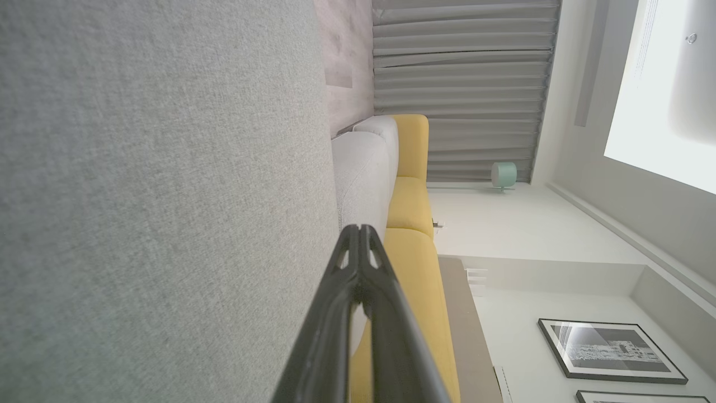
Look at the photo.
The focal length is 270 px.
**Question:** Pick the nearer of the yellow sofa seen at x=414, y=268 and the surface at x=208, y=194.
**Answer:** the surface at x=208, y=194

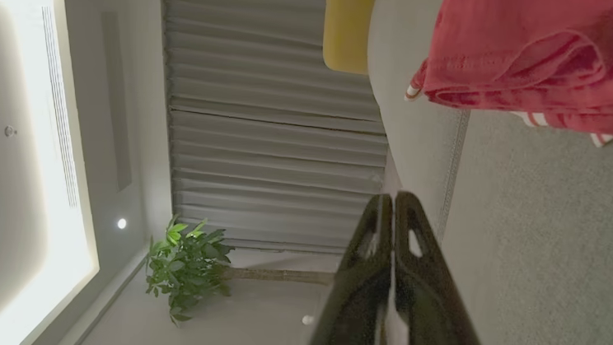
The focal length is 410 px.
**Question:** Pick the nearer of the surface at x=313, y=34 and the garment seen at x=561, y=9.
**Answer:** the garment seen at x=561, y=9

